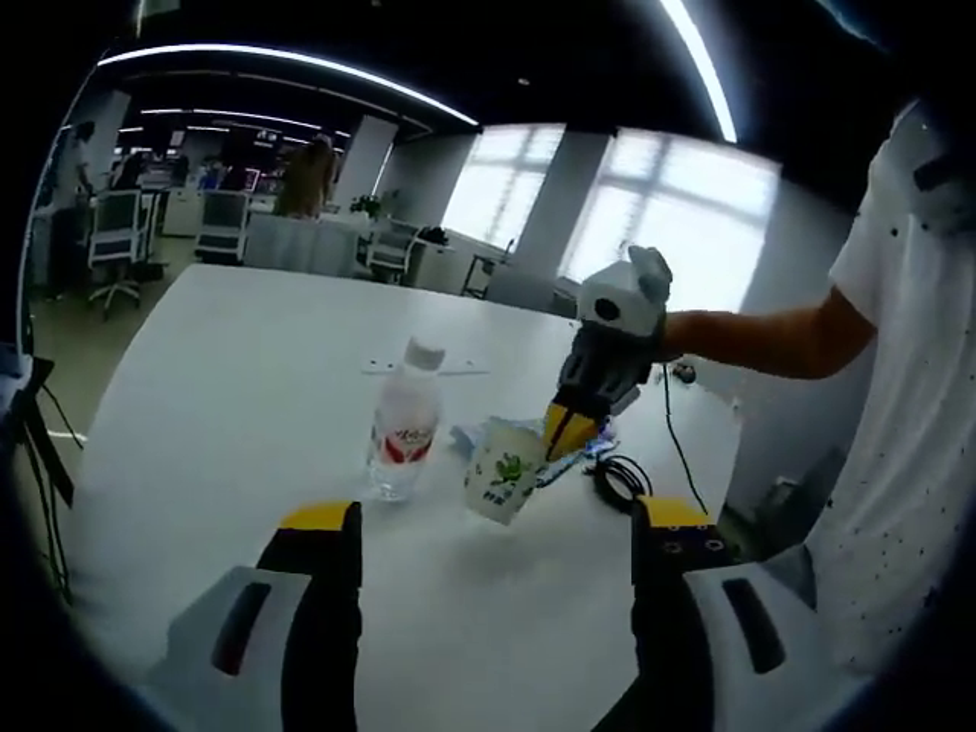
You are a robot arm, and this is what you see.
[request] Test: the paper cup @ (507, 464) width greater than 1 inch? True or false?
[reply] true
